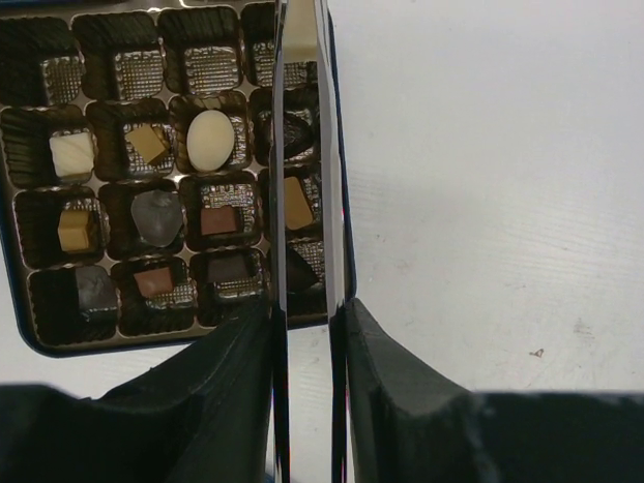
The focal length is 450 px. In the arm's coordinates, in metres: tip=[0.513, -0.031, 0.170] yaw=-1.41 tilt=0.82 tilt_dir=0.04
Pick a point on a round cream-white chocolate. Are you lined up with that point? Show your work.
Round cream-white chocolate: at (209, 134)
Spot straight below the gripper: (288, 263)
Gap right in the picture ≈ -0.047 m
Gap up in the picture ≈ 0.079 m
Picture right, in the arm's axes = (cos(yaw), sin(yaw)) = (cos(-1.41), sin(-1.41)) = (0.160, -0.987)
Picture up, in the arm's axes = (-sin(yaw), cos(yaw)) = (0.987, 0.160)
Move = gap right × picture right + gap up × picture up = -0.047 × (0.160, -0.987) + 0.079 × (0.987, 0.160) = (0.070, 0.059) m
Target = tip + move = (0.513, -0.031) + (0.070, 0.059) = (0.583, 0.028) m
Length of the move = √(0.070² + 0.059²) = 0.092 m
Lined up (within 0.02 m)? 0.092 ≥ 0.02, so no
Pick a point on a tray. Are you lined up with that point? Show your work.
Tray: at (103, 67)
Spot straight below the gripper: (288, 263)
Gap right in the picture ≈ -0.108 m
Gap up in the picture ≈ 0.117 m
Picture right, in the arm's axes = (cos(yaw), sin(yaw)) = (cos(-1.41), sin(-1.41)) = (0.160, -0.987)
Picture up, in the arm's axes = (-sin(yaw), cos(yaw)) = (0.987, 0.160)
Move = gap right × picture right + gap up × picture up = -0.108 × (0.160, -0.987) + 0.117 × (0.987, 0.160) = (0.098, 0.125) m
Target = tip + move = (0.513, -0.031) + (0.098, 0.125) = (0.611, 0.094) m
Length of the move = √(0.098² + 0.125²) = 0.159 m
Lined up (within 0.02 m)? 0.159 ≥ 0.02, so no
